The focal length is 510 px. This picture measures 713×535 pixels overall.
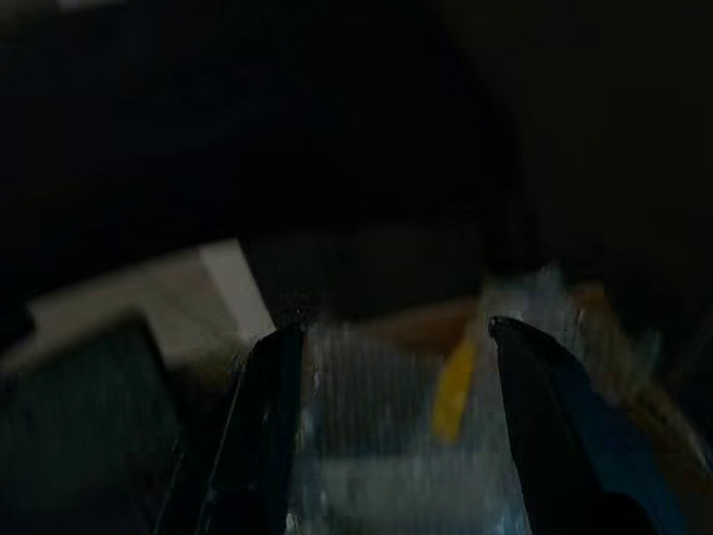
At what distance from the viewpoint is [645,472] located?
6.8cm

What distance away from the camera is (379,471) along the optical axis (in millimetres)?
269

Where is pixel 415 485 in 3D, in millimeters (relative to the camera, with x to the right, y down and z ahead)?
(30, 111, 262)

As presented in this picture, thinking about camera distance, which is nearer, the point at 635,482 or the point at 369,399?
the point at 635,482

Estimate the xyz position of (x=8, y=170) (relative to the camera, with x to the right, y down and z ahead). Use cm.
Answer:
(-20.5, -5.7, 30.3)

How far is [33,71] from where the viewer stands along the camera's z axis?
0.289 m

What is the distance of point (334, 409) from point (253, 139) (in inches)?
6.53

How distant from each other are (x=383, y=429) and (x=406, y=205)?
0.144 metres

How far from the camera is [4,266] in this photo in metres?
0.329

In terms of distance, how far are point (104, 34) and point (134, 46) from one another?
17 millimetres

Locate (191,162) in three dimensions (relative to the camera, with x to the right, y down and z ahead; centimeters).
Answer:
(-10.1, -6.4, 31.5)

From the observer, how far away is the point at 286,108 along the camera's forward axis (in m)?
0.308

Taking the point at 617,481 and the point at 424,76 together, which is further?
the point at 424,76

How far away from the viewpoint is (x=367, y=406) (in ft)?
0.926

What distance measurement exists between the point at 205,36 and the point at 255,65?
0.031 meters

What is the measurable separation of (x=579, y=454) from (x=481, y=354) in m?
0.220

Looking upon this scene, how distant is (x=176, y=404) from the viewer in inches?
10.05

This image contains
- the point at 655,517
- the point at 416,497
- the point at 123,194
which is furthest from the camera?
the point at 123,194

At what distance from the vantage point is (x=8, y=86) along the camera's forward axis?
0.289 metres

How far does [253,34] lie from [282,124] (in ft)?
0.170

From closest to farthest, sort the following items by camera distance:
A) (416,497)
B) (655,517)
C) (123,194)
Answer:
(655,517) → (416,497) → (123,194)

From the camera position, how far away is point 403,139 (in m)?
0.322

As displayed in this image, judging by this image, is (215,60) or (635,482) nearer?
(635,482)
